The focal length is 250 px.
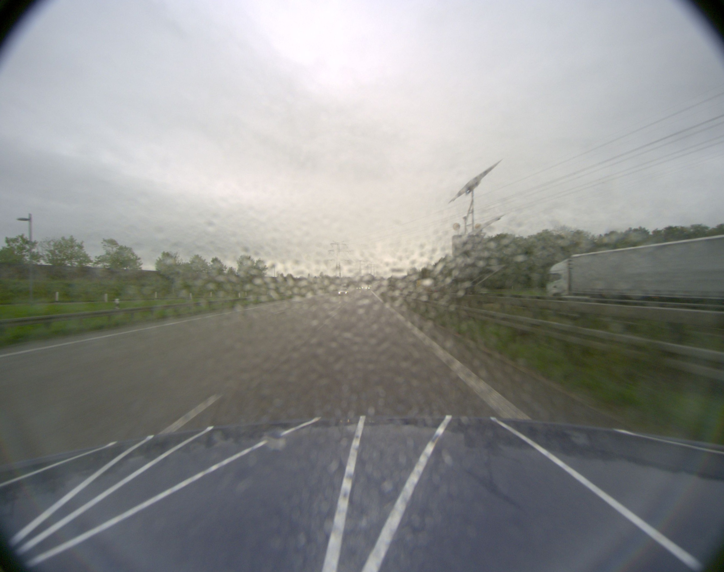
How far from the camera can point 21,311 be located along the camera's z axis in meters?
14.5

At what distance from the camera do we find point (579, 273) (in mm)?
19966

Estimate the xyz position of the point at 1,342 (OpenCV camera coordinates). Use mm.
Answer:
(-12834, 1904, 9025)

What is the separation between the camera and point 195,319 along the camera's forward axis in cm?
1566

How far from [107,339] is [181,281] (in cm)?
4467

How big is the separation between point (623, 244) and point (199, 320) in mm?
62224

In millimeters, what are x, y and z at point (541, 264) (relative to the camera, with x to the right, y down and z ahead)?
(41618, -5696, 59503)

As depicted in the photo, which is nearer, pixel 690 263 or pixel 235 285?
pixel 690 263

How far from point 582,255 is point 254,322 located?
6397 cm

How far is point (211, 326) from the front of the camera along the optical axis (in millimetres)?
12213

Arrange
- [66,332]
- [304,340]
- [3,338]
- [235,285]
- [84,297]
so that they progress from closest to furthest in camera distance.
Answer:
[304,340] < [3,338] < [66,332] < [84,297] < [235,285]

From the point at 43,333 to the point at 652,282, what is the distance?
3006 centimetres

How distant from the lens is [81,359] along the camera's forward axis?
6870 millimetres

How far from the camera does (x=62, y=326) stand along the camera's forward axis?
13.1 metres

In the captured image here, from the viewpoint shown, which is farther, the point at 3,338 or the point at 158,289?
the point at 158,289

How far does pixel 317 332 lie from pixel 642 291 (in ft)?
62.0

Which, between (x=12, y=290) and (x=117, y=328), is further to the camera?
(x=12, y=290)

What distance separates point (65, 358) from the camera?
6.89 m

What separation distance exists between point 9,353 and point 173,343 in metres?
4.45

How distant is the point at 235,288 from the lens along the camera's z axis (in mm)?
59361

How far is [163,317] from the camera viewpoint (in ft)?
52.8

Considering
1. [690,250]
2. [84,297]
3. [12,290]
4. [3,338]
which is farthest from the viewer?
[84,297]

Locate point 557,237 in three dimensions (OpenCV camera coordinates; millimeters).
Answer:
(43369, -11505, 56949)
